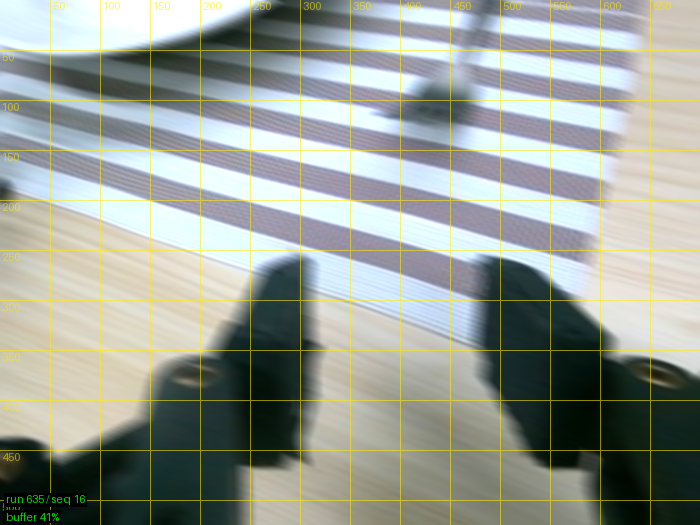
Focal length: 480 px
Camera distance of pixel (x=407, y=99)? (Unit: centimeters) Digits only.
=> 18.5
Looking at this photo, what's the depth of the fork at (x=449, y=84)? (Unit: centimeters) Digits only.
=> 18.9
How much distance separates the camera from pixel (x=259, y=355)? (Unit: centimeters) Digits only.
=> 7.2
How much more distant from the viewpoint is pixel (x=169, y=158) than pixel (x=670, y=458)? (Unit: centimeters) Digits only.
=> 14.4
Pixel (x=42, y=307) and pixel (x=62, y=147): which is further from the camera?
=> pixel (x=62, y=147)
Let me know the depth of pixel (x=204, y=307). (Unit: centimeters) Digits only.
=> 15.8
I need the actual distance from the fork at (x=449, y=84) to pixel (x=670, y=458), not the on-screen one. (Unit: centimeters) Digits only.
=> 16.6
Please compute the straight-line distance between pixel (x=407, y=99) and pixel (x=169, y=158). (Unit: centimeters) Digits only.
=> 9.9
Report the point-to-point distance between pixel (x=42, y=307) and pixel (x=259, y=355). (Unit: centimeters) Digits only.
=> 13.6
